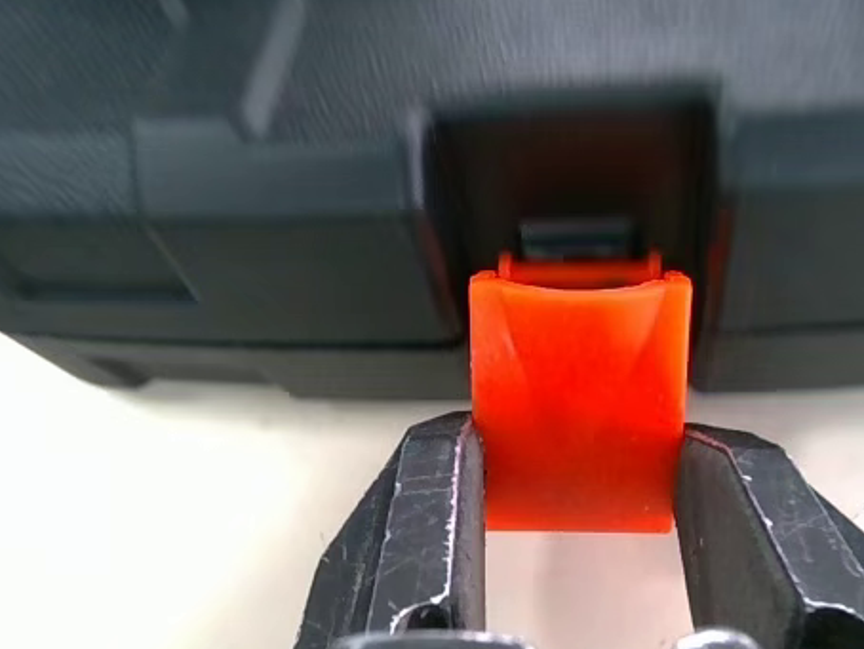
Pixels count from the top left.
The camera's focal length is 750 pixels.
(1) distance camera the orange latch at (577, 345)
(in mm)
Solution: 95 millimeters
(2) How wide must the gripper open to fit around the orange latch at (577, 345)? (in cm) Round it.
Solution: 3 centimeters
